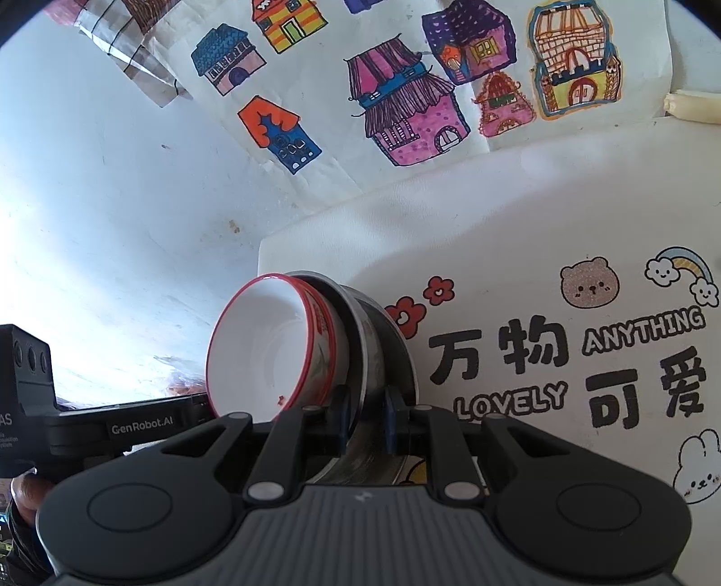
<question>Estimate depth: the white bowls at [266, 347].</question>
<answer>~17.5 cm</answer>
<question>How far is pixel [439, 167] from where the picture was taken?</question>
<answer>~26.3 cm</answer>
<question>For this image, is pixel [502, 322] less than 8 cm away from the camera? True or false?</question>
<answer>false</answer>
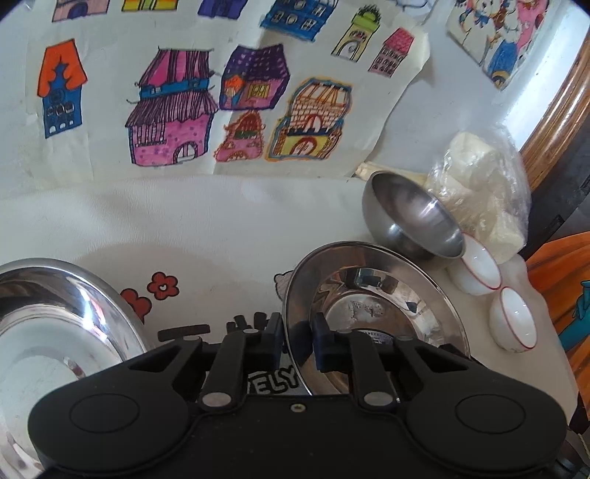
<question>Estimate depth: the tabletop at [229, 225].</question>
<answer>~22.5 cm</answer>
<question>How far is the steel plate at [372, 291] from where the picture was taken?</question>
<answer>~20.6 cm</answer>
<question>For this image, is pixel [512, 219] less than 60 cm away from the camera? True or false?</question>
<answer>true</answer>
